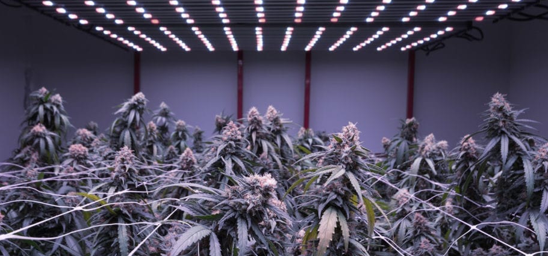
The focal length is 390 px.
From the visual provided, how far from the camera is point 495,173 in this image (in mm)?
2075

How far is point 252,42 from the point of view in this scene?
7.00 meters

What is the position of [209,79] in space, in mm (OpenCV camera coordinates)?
(-1418, -1062, 8582)

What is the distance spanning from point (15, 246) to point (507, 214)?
2.11 meters

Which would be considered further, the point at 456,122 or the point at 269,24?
the point at 456,122

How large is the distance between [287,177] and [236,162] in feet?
1.78

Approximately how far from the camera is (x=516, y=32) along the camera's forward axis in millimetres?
7449

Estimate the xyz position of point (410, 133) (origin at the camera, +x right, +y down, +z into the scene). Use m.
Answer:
(1.19, 0.05, 3.40)

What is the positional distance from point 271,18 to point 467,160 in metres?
3.70

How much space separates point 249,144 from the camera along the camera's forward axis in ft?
6.62

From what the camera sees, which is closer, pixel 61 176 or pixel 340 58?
pixel 61 176

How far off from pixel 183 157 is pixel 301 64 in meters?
6.65

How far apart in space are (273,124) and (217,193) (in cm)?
104

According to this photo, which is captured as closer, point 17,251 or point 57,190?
point 17,251

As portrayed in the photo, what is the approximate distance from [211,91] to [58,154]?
5766 mm

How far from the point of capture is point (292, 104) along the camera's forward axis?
8.57 meters

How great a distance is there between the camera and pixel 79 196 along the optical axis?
2.06 m

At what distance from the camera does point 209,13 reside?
485cm

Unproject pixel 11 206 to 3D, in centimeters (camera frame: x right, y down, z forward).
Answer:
(-126, 38, 188)

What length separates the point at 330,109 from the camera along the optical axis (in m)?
8.54

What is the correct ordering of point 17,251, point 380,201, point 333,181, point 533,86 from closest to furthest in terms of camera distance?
point 333,181, point 17,251, point 380,201, point 533,86

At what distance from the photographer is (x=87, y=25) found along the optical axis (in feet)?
18.1

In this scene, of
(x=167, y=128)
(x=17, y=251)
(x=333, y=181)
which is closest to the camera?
(x=333, y=181)
